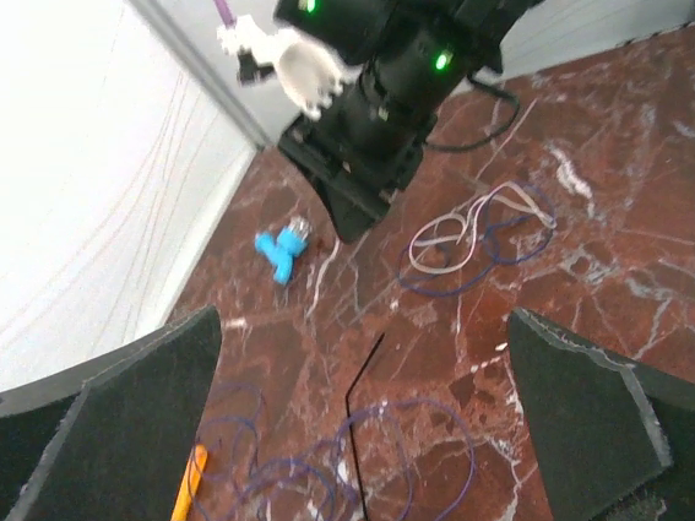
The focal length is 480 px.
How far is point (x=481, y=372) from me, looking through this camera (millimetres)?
approximately 408 millimetres
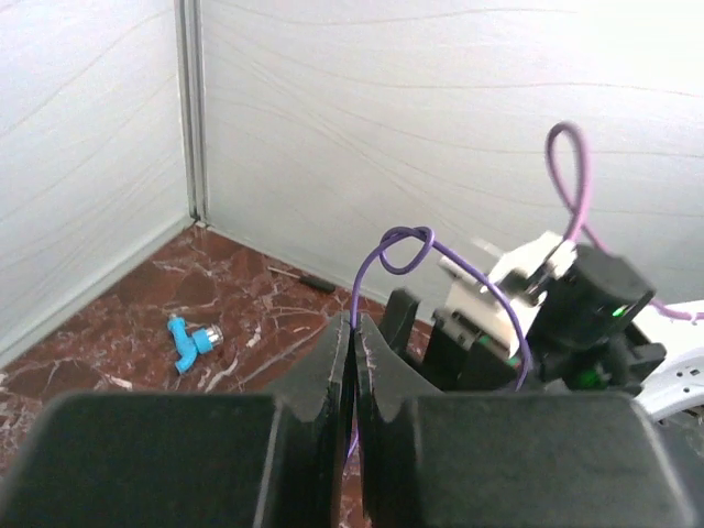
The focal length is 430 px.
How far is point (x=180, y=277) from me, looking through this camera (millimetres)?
approximately 813 millimetres
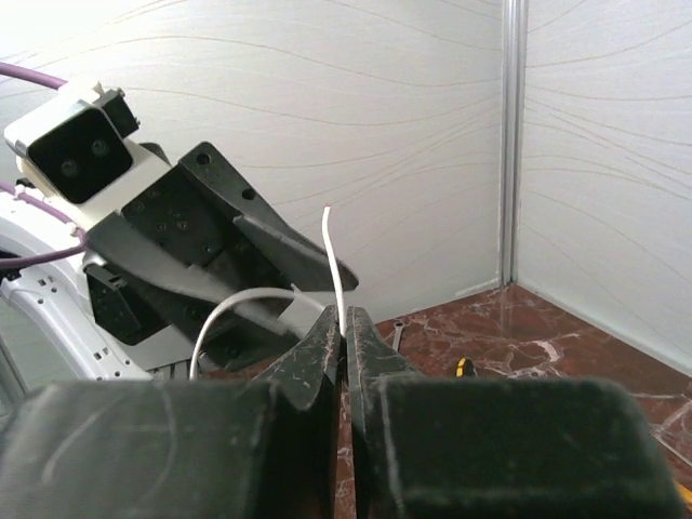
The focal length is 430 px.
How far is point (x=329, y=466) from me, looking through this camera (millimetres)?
approximately 63 millimetres
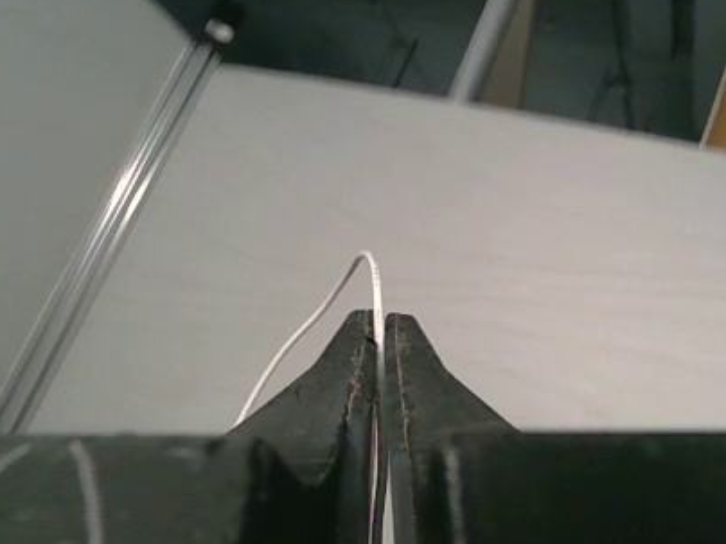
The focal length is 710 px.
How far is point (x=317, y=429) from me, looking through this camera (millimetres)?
approximately 84 millimetres
